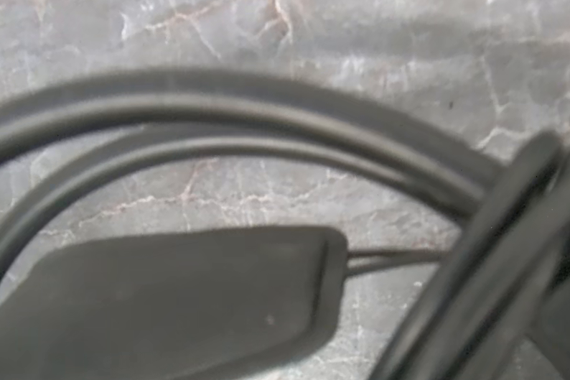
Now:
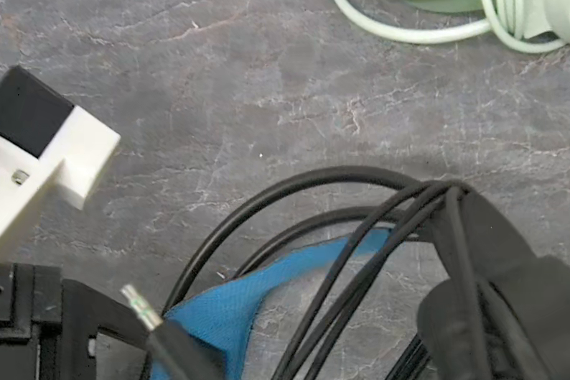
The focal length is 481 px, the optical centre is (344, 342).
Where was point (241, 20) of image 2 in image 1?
out of view
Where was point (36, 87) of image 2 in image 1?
moved
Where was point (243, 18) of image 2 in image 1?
out of view
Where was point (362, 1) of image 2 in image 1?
out of view
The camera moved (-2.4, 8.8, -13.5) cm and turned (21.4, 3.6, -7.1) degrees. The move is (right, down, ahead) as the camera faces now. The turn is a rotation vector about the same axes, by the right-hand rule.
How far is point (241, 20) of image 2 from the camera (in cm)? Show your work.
In image 1: out of view, so can't triangulate
Depth ≈ 30.9 cm
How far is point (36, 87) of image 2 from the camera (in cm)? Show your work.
In image 1: it moved, so can't triangulate
Depth ≈ 18.5 cm
